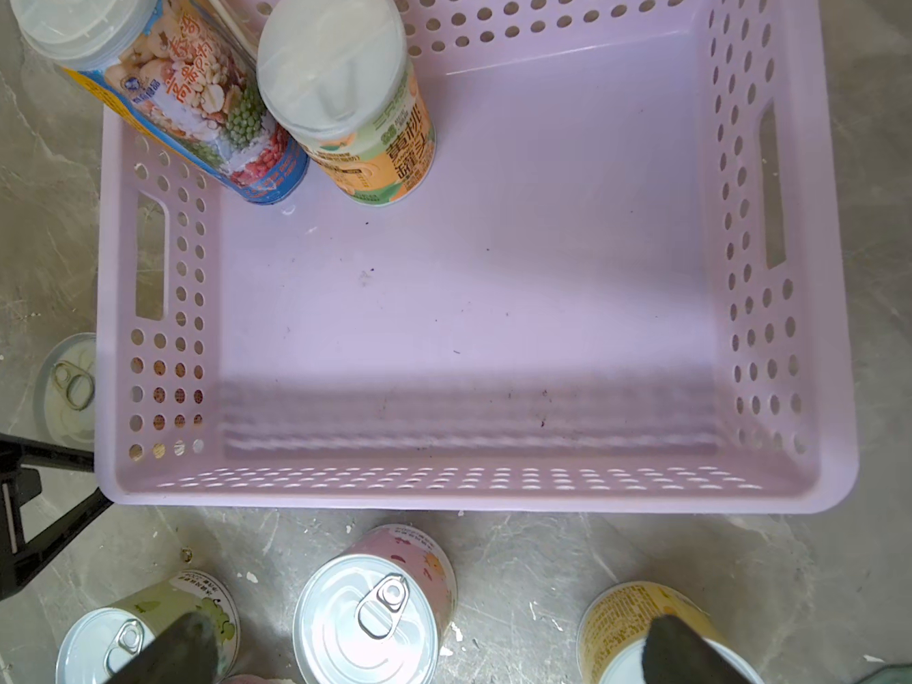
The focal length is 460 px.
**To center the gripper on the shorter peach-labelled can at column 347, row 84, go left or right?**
left

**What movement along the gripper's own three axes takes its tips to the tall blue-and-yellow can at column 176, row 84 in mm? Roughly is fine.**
116 millimetres to the left, 105 millimetres up, 186 millimetres forward

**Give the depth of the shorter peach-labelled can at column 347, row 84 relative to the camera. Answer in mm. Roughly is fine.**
about 220 millimetres

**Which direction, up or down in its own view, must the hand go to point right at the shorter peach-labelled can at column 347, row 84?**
up

